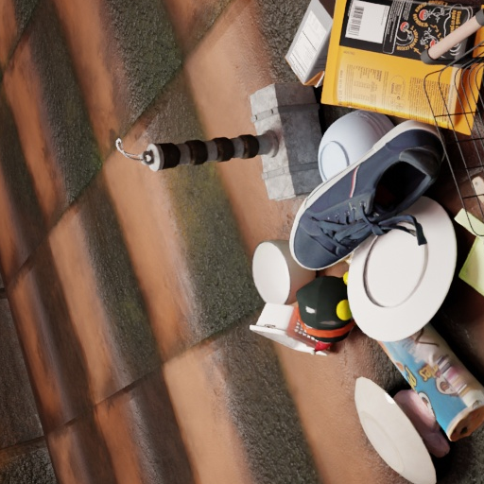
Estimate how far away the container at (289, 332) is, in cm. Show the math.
Edge pixels: (260, 314), (329, 345)
Real size: about 12.3 cm
Size in pixels = sqrt((329 - 260)^2 + (345 - 314)^2) = 76 px
Focal length: about 870 px
Distance = focal length * real size / size in pixels = 870 * 12.3 / 76 = 140.8 cm
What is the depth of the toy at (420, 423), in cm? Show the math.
Edge pixels: (402, 389), (446, 455)
Real size: about 11.4 cm
Size in pixels = sqrt((446 - 402)^2 + (455 - 389)^2) = 79 px
Distance = focal length * real size / size in pixels = 870 * 11.4 / 79 = 125.5 cm
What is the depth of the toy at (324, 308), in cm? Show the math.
Edge pixels: (323, 275), (323, 350)
Real size: about 11.7 cm
Size in pixels = 350 - 275 = 75 px
Distance = focal length * real size / size in pixels = 870 * 11.7 / 75 = 135.7 cm
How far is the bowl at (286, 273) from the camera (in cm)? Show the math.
Edge pixels: (254, 251), (295, 297)
Real size: about 10.3 cm
Size in pixels = sqrt((295 - 254)^2 + (297 - 251)^2) = 62 px
Distance = focal length * real size / size in pixels = 870 * 10.3 / 62 = 144.5 cm
